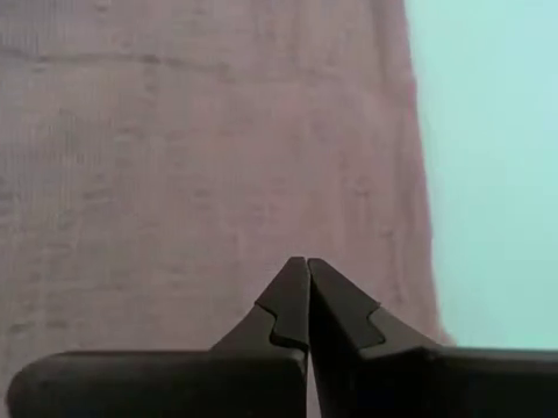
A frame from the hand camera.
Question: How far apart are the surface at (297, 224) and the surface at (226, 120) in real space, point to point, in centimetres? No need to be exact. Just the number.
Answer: 6

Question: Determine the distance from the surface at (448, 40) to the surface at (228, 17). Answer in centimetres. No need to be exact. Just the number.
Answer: 14

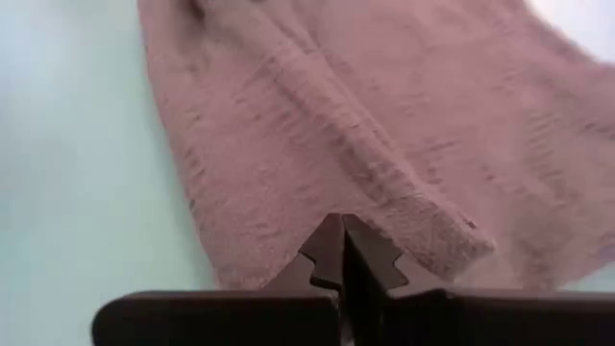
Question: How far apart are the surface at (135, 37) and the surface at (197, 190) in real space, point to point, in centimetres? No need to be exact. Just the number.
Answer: 15

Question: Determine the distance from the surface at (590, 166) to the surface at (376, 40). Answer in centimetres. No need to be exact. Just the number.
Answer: 12

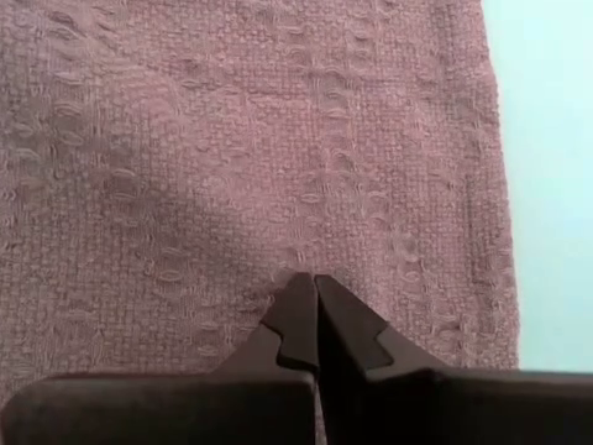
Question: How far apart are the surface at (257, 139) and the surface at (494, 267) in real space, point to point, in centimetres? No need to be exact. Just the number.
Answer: 9

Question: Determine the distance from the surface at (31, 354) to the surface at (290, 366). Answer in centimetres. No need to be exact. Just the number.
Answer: 7

